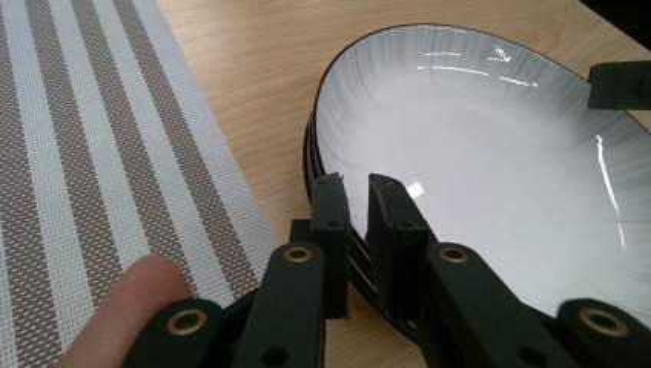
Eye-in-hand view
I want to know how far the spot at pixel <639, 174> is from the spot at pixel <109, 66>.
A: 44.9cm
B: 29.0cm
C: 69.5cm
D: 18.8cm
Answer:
B
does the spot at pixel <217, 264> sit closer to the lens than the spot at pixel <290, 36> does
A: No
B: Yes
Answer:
B
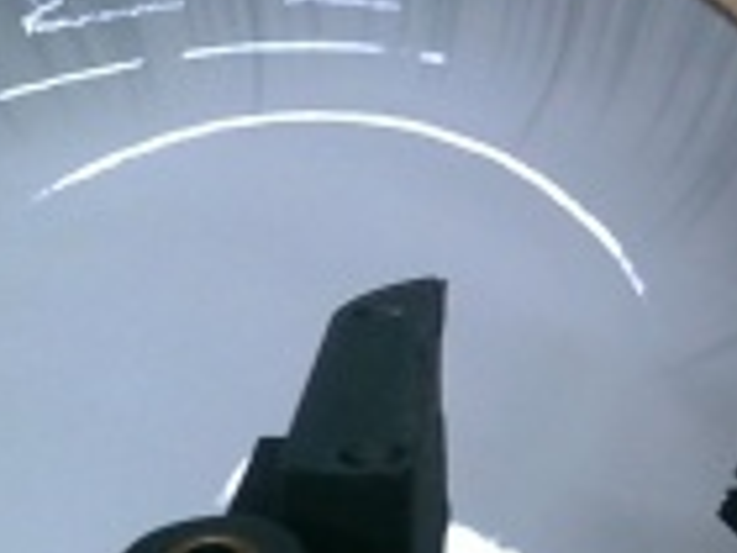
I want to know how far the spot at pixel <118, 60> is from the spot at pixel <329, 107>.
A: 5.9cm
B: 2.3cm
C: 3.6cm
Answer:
C
